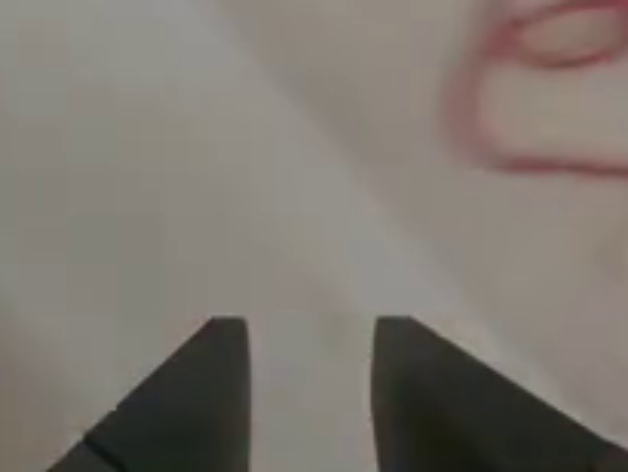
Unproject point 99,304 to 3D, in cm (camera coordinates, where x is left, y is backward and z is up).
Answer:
(4.2, -19.3, -1.3)

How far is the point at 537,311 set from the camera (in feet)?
0.71

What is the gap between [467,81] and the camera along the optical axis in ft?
0.66

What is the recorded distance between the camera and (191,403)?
0.268ft

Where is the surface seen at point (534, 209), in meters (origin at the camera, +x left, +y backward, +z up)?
(-0.045, -0.211, 0.006)

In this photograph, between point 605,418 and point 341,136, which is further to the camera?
point 605,418

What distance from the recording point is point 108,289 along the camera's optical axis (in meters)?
0.19

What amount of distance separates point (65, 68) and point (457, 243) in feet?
0.28

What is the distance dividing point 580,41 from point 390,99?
4.1cm

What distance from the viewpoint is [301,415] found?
0.21 m

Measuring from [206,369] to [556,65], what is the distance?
137 mm

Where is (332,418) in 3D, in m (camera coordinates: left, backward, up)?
(-0.003, -0.210, -0.038)

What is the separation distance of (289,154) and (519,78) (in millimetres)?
49

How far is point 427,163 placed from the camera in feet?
0.67

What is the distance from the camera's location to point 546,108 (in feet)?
0.68

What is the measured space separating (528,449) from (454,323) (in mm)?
137

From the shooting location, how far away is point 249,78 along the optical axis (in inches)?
7.51

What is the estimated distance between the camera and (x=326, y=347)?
8.14 inches

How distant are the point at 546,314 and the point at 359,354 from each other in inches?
1.63
